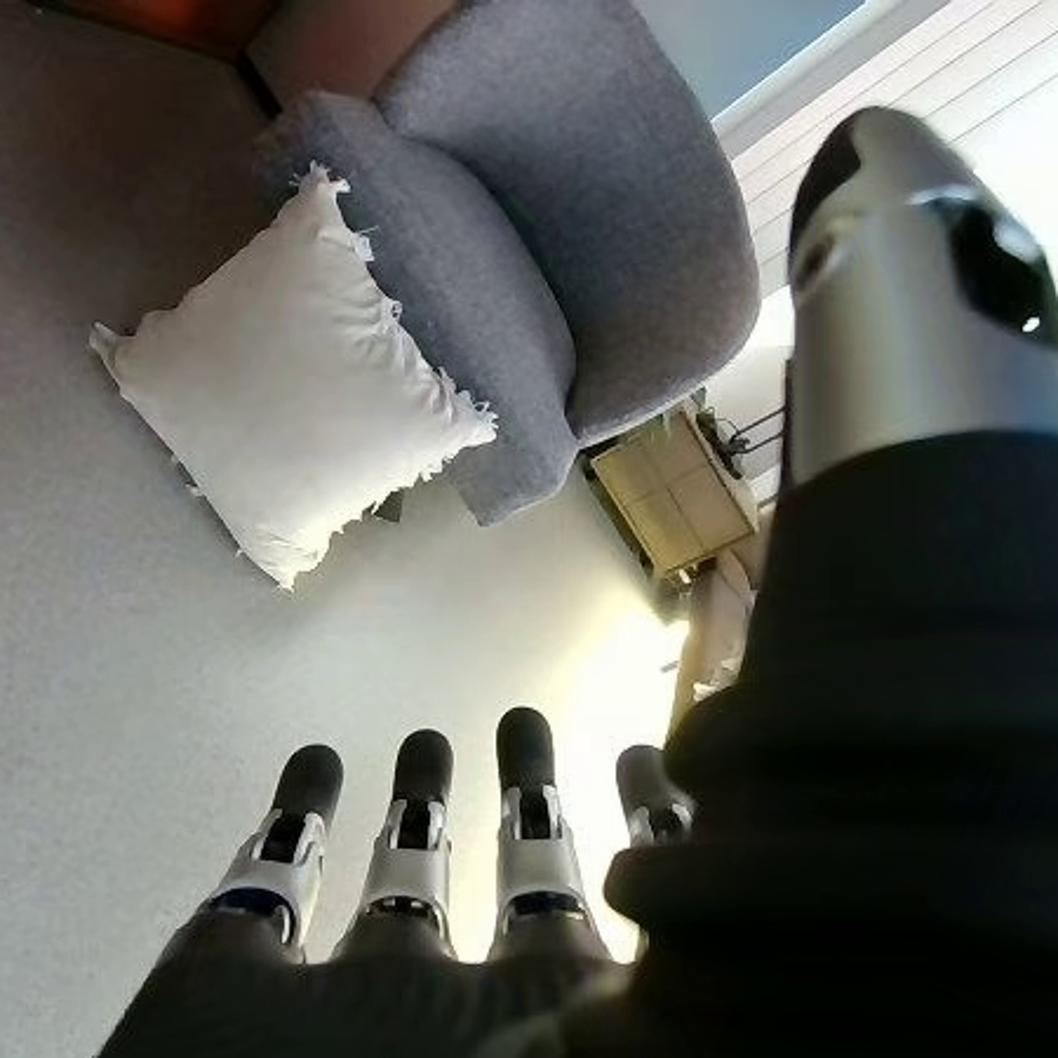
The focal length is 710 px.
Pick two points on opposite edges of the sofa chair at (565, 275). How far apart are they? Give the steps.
True size: about 59.7 cm
Edges: (421, 42), (652, 416)
Size in the image = sqrt((652 - 421)^2 + (416 - 42)^2) = 440 px
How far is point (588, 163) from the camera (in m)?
1.27
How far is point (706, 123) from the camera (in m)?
1.25
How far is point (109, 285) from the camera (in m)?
0.96
